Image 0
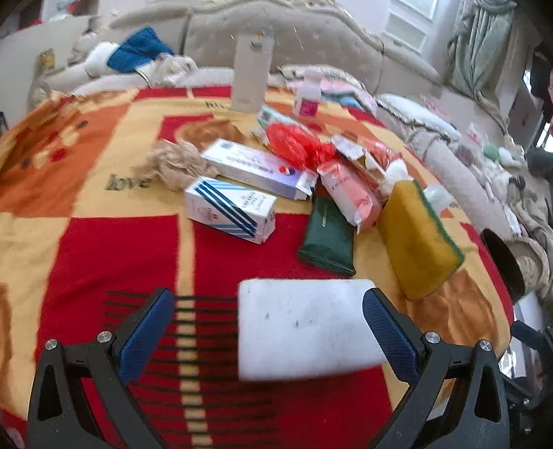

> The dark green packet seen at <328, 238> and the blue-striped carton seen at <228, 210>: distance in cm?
approximately 8.4 centimeters
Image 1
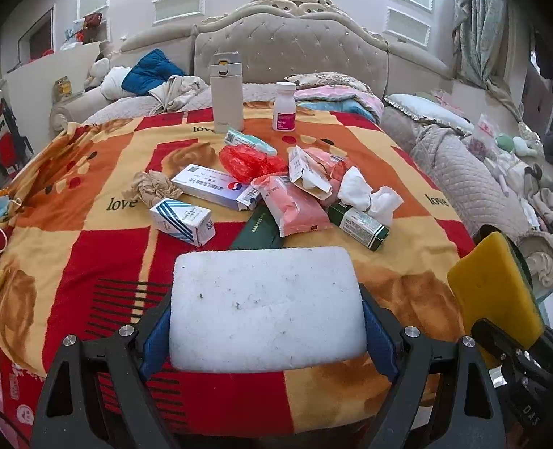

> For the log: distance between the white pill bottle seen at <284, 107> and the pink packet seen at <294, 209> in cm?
approximately 29.6 centimeters
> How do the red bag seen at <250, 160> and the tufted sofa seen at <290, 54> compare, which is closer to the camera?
the red bag
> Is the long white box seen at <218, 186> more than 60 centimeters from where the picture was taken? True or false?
false
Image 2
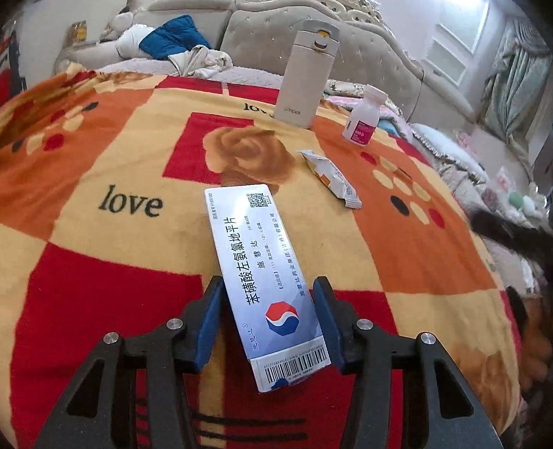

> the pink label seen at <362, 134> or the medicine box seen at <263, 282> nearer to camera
the medicine box
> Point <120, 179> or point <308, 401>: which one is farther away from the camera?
point <120, 179>
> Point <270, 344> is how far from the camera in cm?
approximately 9.5 centimeters
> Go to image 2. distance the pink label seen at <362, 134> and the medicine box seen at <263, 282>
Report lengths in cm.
approximately 32.3 centimeters
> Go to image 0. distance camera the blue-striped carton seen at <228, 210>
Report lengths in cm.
approximately 16.6 centimeters
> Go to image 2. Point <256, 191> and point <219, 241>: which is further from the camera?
point <256, 191>
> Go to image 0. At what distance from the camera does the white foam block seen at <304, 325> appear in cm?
approximately 10.8 centimeters
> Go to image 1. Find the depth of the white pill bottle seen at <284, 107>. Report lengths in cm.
approximately 41.6 centimeters
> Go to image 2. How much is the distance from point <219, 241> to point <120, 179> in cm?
approximately 11.7 centimeters
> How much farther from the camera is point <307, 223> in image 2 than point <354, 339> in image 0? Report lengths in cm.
7.4 centimeters
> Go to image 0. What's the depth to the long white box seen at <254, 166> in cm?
approximately 22.4 centimeters
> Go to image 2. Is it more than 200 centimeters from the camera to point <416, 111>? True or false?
false
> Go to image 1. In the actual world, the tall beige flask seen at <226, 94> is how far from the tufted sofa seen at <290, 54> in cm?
approximately 127.3 centimeters
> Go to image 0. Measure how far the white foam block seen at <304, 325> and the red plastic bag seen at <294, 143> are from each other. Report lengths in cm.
approximately 17.6 centimeters
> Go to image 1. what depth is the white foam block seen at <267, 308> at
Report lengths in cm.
approximately 8.9 centimeters
